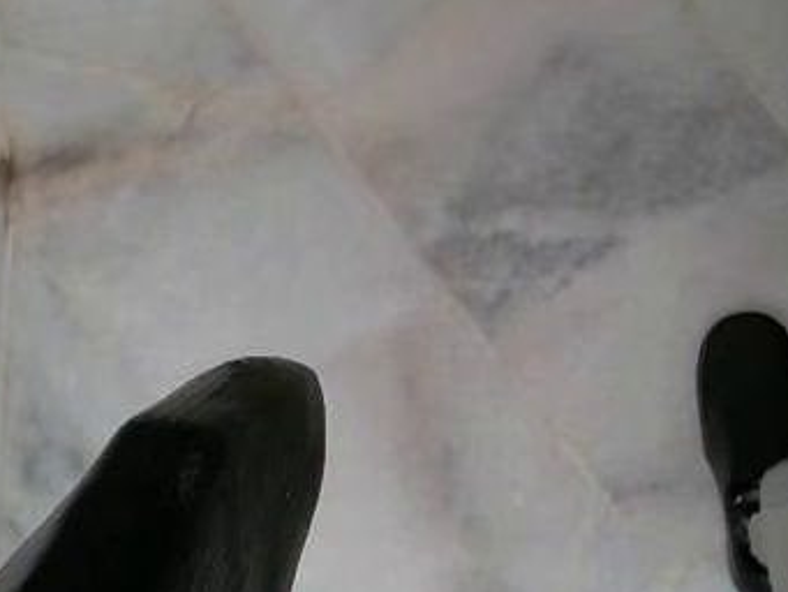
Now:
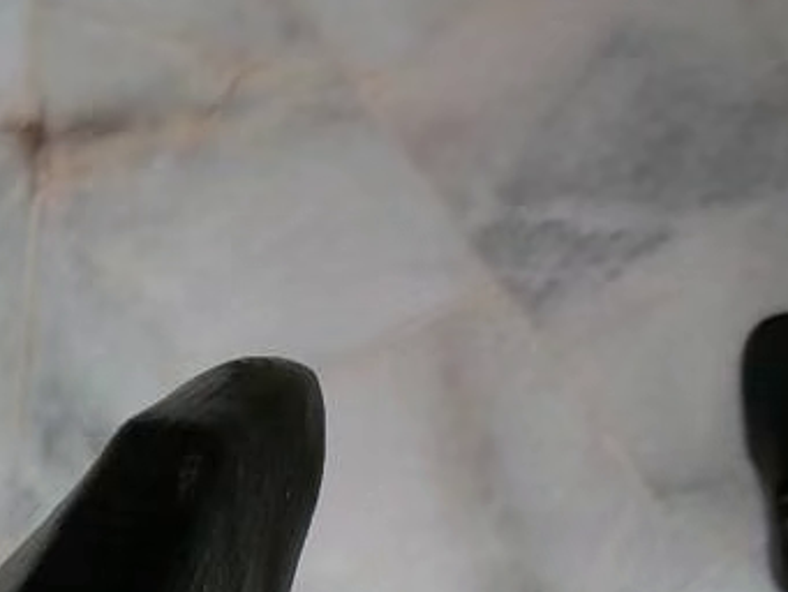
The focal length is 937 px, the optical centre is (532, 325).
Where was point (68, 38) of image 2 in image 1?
[33, 75]
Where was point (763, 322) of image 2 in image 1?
[718, 323]
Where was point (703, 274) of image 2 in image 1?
[652, 278]
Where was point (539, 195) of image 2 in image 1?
[490, 208]
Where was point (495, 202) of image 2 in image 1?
[446, 216]
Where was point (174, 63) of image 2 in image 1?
[134, 95]
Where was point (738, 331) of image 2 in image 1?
[691, 333]
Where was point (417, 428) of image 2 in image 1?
[380, 441]
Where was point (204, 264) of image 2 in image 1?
[170, 289]
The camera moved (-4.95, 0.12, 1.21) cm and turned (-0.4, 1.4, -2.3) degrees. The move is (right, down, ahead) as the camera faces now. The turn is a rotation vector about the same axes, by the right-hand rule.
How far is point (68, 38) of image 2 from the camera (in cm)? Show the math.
Match in image 1: (33, 75)
Lens distortion: small
Without the rotation = (33, 75) rotated by (0.4, -1.4, 2.3) degrees = (13, 44)
Disparity in x = 13 - 68 = -55 px
Pixels from centre = 13 - 532 = -519 px
Depth = (focal length * move right - pixels from centre * move ahead) / disparity = (937 * (-4.95) - (-519) * 1.21) / (-55) = (-4638.15 - (-627.99)) / (-55) = -4010.16 / (-55) = 72.9 cm
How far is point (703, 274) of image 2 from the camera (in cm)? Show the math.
Match in image 1: (652, 278)
Lens distortion: small
Without the rotation = (652, 278) rotated by (0.4, -1.4, 2.3) degrees = (631, 276)
Disparity in x = 631 - 703 = -72 px
Pixels from centre = 631 - 532 = 99 px
Depth = (focal length * move right - pixels from centre * move ahead) / disparity = (937 * (-4.95) - 99 * 1.21) / (-72) = (-4638.15 - 119.79) / (-72) = -4757.94 / (-72) = 66.1 cm
